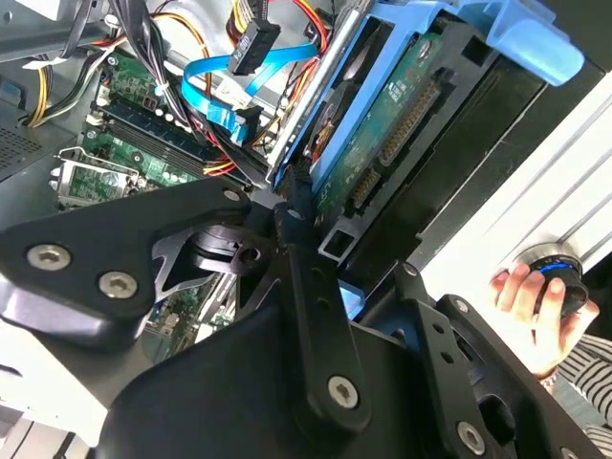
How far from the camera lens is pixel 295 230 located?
113mm

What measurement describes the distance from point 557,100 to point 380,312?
0.430 ft

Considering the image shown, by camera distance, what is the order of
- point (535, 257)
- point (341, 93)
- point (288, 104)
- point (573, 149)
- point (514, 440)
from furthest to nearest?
point (535, 257) > point (573, 149) > point (288, 104) > point (341, 93) > point (514, 440)

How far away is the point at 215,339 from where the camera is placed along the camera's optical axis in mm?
69

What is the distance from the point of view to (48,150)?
0.319 m

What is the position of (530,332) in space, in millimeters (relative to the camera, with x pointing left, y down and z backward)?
(-235, 109, -390)

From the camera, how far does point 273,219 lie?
114 millimetres

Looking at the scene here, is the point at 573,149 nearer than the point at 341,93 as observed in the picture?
No

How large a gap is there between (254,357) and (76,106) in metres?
0.358

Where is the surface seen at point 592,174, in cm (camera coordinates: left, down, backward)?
(-28.4, -5.2, -36.9)

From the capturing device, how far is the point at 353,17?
0.569ft

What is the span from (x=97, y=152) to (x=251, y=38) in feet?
0.859

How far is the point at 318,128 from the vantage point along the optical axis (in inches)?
7.28

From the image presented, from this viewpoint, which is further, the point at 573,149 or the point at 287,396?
the point at 573,149

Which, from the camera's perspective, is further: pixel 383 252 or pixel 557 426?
pixel 383 252

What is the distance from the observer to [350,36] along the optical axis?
0.582ft

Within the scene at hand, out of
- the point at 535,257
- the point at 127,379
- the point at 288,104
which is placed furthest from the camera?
the point at 535,257

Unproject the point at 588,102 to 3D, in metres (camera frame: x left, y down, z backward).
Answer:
(-0.254, -0.112, -0.335)

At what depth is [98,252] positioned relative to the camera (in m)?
0.070

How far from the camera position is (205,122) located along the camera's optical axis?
0.274 metres

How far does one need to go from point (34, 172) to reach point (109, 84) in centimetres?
9.5

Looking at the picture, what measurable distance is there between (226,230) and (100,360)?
0.151ft
